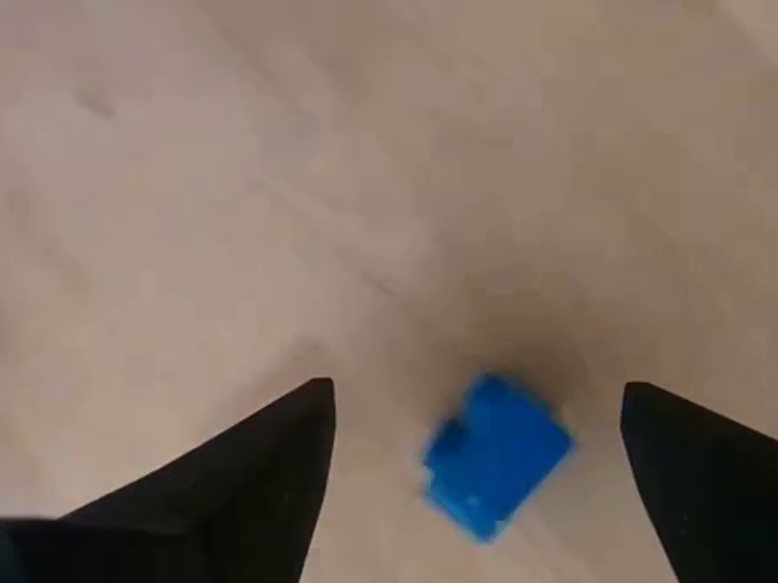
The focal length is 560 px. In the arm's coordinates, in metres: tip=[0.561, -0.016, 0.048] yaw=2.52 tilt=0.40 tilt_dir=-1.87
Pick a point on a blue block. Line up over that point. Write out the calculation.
Blue block: at (497, 447)
Spot straight below the gripper: (493, 388)
Offset right in the image ≈ 0.000 m
Offset up in the image ≈ -0.014 m
Image right, in the arm's axes = (cos(yaw), sin(yaw)) = (cos(2.52), sin(2.52)) = (-0.813, 0.582)
Image up, in the arm's axes = (-sin(yaw), cos(yaw)) = (-0.582, -0.813)
Move = offset right × image right + offset up × image up = 0.000 × (-0.813, 0.582) + (-0.014) × (-0.582, -0.813) = (0.008, 0.011) m
New position = tip + move = (0.561, -0.016) + (0.008, 0.011) = (0.569, -0.005) m
Distance to move = √(0.008² + 0.011²) = 0.014 m
Lined up before moving (within 0.02 m)? 0.014 < 0.02, so yes
